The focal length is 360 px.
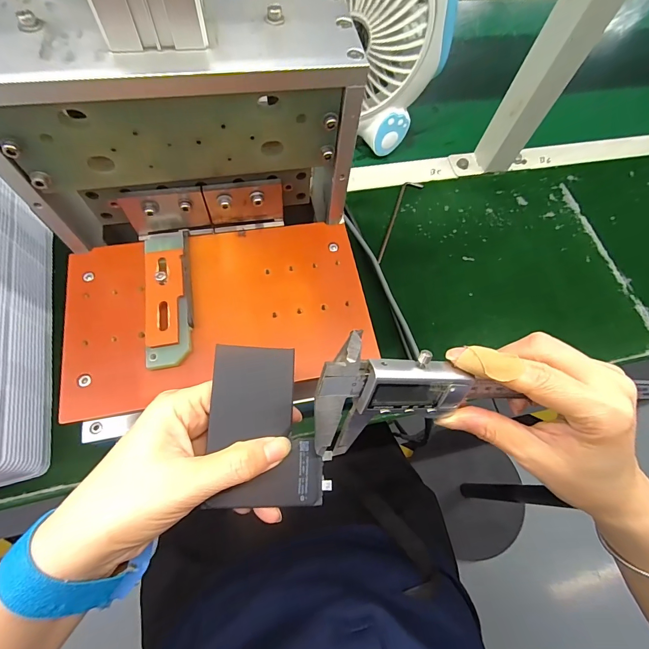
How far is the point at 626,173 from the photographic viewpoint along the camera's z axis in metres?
0.53

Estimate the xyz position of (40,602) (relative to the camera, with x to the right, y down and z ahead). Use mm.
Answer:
(-127, 124, 161)

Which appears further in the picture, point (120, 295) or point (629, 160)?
point (629, 160)

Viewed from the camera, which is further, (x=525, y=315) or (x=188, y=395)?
(x=525, y=315)

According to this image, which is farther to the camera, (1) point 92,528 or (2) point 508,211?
(2) point 508,211

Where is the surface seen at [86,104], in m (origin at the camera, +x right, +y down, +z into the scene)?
(-0.131, -0.121, 0.197)

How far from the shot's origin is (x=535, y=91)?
40.7 cm

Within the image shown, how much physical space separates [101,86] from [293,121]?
0.11m

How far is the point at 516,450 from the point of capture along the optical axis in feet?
0.66

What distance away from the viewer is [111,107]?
0.20 metres

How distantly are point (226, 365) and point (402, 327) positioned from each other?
0.23m

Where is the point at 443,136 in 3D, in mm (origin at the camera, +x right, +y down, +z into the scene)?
(180, -284, 543)

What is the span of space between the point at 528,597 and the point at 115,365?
0.87 metres

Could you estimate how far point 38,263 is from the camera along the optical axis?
15.00 inches

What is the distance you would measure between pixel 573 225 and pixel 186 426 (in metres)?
0.54

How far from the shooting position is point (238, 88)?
207 mm

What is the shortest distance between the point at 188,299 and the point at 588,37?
46.5 cm

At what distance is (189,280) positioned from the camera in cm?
28.4

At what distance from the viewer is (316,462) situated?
0.685 ft

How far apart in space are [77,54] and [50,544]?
0.795ft

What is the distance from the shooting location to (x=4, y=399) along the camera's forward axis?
29.3cm

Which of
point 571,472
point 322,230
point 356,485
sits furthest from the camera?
point 356,485

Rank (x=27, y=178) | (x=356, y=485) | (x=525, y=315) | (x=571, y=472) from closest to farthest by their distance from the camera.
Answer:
(x=571, y=472), (x=27, y=178), (x=525, y=315), (x=356, y=485)
